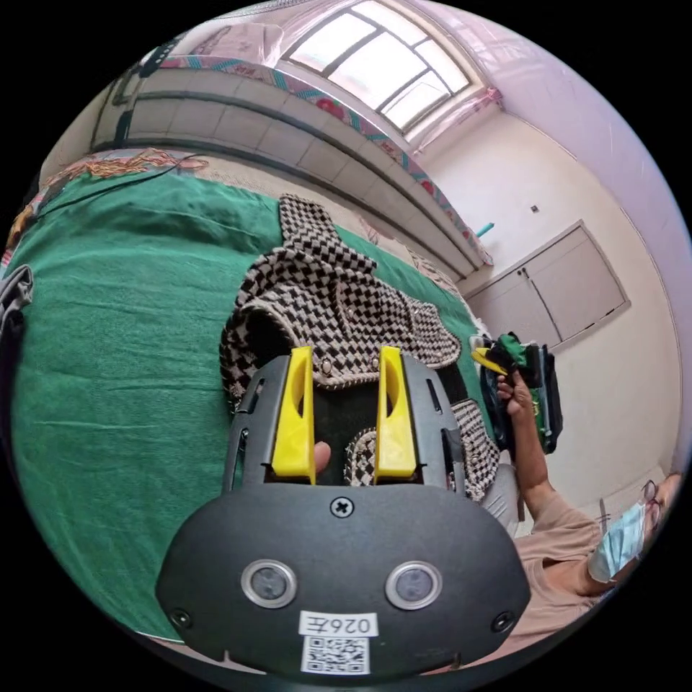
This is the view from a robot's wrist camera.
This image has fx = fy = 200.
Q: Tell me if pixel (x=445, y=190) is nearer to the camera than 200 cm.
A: No
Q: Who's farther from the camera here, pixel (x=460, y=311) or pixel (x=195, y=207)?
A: Pixel (x=460, y=311)
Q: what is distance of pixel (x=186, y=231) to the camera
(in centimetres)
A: Around 28.4 cm
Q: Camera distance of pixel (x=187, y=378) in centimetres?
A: Around 21.5 cm
